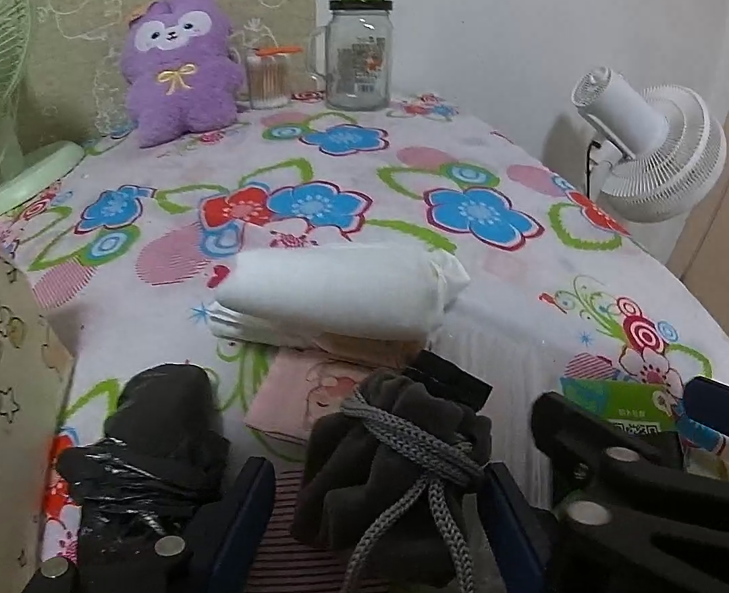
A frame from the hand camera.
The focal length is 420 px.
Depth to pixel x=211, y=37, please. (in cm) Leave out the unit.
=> 39.5
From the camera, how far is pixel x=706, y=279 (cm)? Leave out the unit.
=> 90.9
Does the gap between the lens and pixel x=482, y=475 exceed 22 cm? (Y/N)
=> N
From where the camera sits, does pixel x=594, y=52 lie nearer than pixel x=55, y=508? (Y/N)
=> N
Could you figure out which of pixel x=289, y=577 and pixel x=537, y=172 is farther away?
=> pixel x=537, y=172
